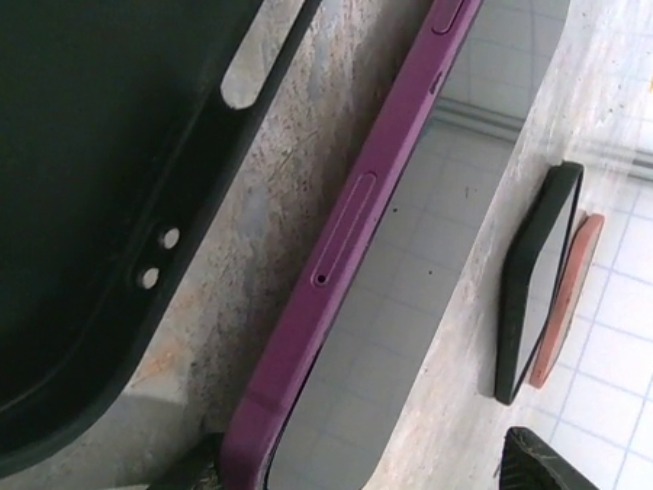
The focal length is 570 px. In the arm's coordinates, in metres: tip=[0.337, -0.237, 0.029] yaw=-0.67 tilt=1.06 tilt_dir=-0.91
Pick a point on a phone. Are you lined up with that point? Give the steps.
Phone: pixel (315, 415)
Spot straight below the gripper: (319, 435)
Offset right in the image: about -0.001 m
Offset up in the image: about 0.007 m
Image right, in the arm's axes = (cos(yaw), sin(yaw)) = (cos(-0.67), sin(-0.67)) = (0.784, -0.621)
Image up, in the arm's axes = (-sin(yaw), cos(yaw)) = (0.621, 0.784)
Move = offset right * image right + offset up * image up = -0.001 * (0.784, -0.621) + 0.007 * (0.621, 0.784) = (0.004, 0.006) m
New position = tip + move = (0.337, -0.237) + (0.004, 0.006) = (0.341, -0.231) m
Distance to move = sqrt(0.004^2 + 0.006^2) = 0.007 m
Lined up (within 0.02 m)? 0.007 < 0.02, so yes
